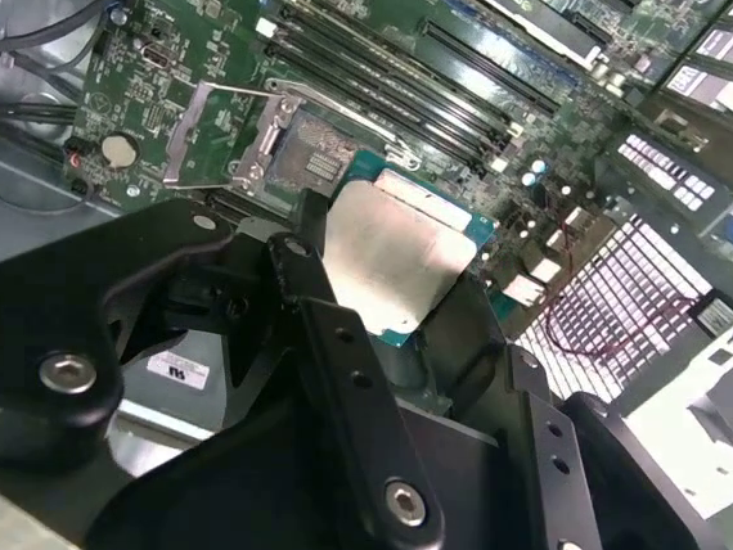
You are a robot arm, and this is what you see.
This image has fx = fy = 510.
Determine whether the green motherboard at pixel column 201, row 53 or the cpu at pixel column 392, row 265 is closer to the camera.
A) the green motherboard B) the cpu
B
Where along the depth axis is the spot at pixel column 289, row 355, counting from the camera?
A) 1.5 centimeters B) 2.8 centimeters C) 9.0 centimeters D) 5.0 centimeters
C
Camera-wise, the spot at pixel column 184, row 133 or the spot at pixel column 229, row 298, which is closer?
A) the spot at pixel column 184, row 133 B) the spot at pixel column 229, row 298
B
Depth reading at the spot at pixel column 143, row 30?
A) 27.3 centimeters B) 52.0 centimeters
A
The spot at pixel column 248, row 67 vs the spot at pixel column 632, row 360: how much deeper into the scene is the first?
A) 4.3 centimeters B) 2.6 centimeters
A
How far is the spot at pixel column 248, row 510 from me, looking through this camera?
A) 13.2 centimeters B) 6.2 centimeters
B
